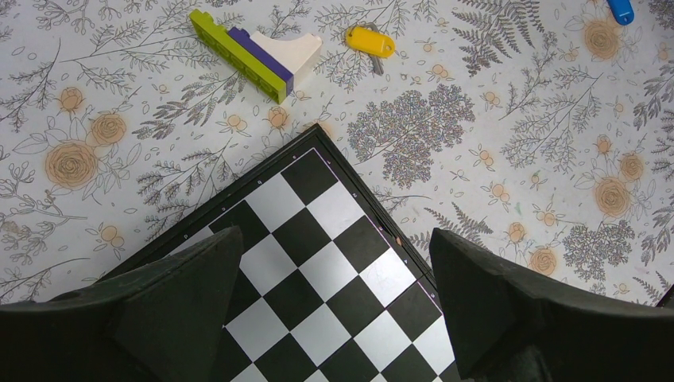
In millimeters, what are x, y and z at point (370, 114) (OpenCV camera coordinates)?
(30, -76, 322)

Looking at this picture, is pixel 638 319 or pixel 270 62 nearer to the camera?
pixel 638 319

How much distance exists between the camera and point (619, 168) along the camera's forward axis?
35.5 centimetres

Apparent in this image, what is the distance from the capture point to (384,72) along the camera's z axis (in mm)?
329

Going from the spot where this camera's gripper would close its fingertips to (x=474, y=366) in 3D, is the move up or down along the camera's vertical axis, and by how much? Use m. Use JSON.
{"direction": "down", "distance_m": 0.033}

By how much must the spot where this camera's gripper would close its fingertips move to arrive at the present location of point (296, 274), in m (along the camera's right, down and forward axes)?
(-0.032, 0.045, 0.126)

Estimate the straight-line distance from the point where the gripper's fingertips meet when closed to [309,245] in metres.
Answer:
0.134

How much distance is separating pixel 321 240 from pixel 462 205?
5.56 inches

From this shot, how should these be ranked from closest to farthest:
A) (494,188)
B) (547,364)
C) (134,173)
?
(547,364)
(134,173)
(494,188)

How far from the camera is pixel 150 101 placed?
29.5cm

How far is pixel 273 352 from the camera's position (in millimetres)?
266

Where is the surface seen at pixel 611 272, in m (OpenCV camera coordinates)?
(0.275, 0.078, 0.340)

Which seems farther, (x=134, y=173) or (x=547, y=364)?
(x=134, y=173)

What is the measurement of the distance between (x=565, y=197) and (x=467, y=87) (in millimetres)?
148

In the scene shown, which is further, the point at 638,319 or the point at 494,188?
the point at 494,188

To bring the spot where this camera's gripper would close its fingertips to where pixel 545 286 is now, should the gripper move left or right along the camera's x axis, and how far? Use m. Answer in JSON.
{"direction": "right", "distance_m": 0.054}

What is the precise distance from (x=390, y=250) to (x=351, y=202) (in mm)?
52

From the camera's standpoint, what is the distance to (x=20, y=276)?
266 millimetres

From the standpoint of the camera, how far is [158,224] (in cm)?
28.5

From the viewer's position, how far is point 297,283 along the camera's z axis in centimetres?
27.5

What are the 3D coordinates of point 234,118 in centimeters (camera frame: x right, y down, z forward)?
(-9.3, -6.7, 30.4)

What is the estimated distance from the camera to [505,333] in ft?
0.273

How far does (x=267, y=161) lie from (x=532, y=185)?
25.9cm

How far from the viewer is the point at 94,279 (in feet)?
0.897

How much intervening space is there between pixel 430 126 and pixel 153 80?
25.6 centimetres

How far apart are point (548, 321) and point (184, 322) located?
0.306 ft

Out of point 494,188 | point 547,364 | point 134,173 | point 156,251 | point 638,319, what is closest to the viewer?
point 638,319
